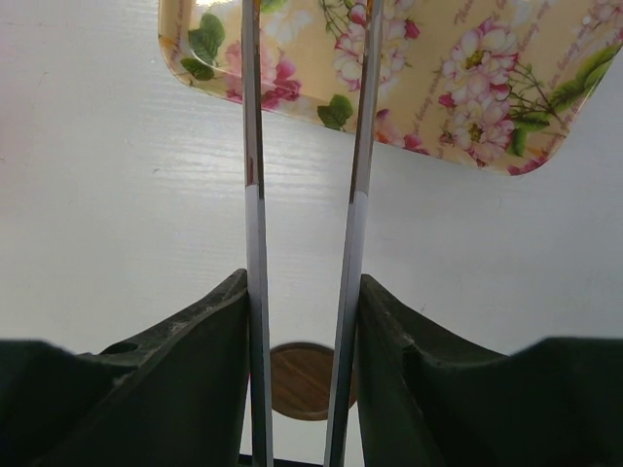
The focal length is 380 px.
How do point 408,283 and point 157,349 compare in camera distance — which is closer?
point 157,349

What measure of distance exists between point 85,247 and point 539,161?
301 mm

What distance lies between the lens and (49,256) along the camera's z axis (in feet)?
0.938

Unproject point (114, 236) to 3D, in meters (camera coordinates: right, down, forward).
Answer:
(-0.139, 0.004, 0.271)

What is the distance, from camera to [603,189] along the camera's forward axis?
0.219m

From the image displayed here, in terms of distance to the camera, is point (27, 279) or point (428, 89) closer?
point (428, 89)

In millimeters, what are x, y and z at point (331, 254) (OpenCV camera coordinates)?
(15, 16, 260)

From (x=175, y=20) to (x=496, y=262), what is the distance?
0.237m

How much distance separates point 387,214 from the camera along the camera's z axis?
241 millimetres

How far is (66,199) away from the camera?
260 mm

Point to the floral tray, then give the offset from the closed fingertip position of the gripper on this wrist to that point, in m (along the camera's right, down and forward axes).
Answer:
[467,88], offset (0.086, -0.093, 0.049)

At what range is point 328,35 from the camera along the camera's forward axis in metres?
0.194

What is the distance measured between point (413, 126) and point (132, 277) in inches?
8.90

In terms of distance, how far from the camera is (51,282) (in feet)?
0.982

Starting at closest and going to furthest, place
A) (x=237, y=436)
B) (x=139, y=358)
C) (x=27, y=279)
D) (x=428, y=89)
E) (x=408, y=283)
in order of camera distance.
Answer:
(x=139, y=358) → (x=237, y=436) → (x=428, y=89) → (x=408, y=283) → (x=27, y=279)

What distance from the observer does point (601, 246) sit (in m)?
0.237

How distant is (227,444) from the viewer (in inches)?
3.75
